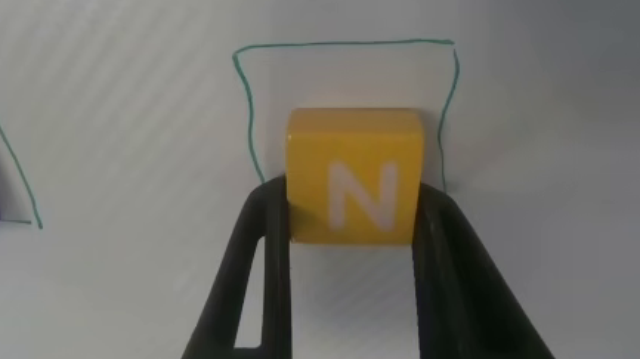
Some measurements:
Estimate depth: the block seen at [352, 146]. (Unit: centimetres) The camera is separated from the block seen at [352, 146] by 10.7 centimeters.
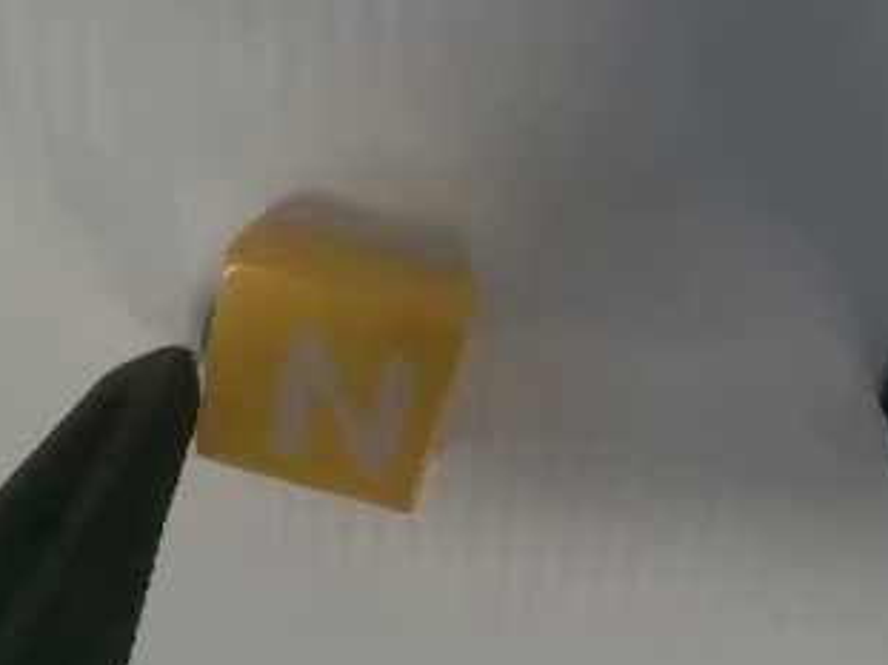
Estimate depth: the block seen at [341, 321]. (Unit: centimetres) The camera is separated from the block seen at [341, 321] by 10.8 centimeters.
